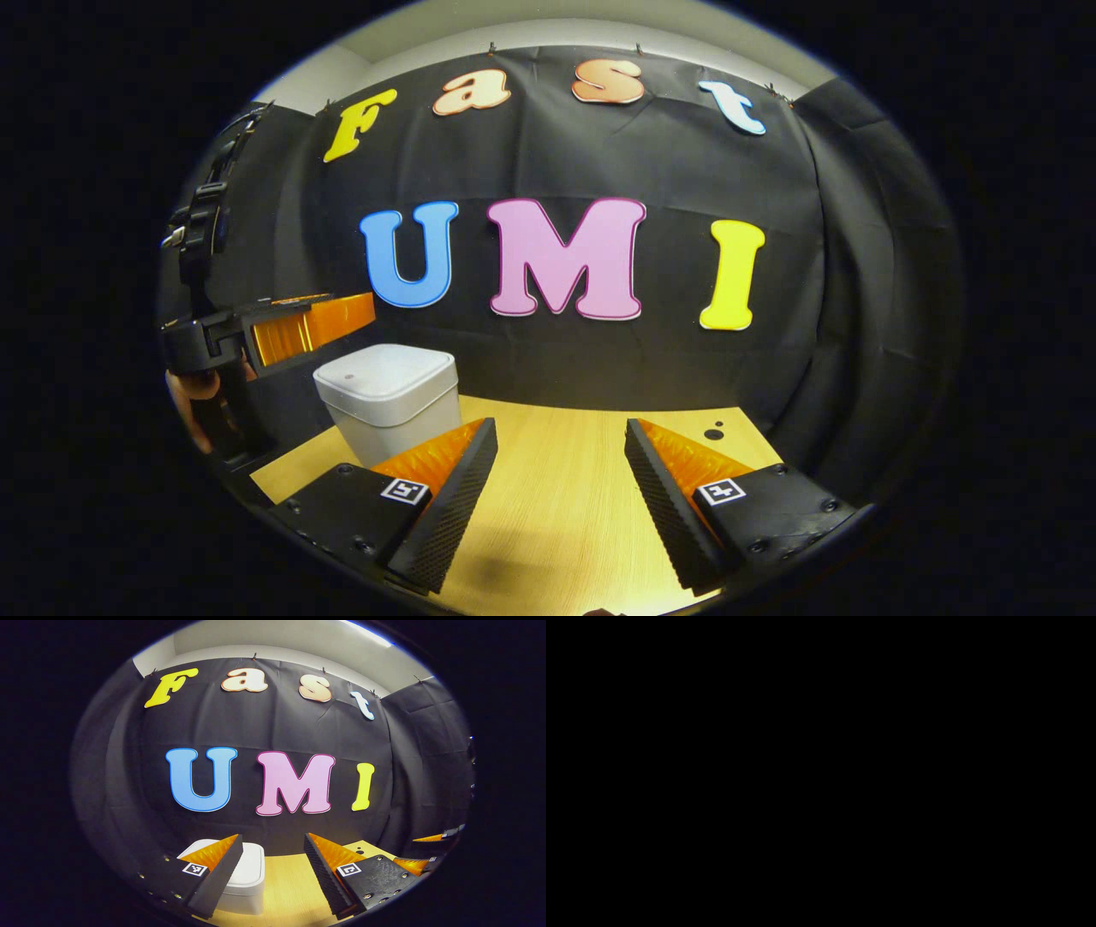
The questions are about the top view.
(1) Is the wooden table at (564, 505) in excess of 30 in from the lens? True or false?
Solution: False
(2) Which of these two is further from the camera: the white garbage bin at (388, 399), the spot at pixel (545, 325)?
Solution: I'd go with the spot at pixel (545, 325).
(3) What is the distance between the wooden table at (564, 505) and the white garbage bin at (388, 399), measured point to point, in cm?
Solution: Somewhere around 41.4 cm.
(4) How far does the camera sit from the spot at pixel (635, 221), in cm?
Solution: 64.0 cm.
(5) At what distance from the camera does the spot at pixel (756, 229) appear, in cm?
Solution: 61.3 cm.
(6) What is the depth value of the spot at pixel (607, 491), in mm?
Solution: Roughly 470 mm.
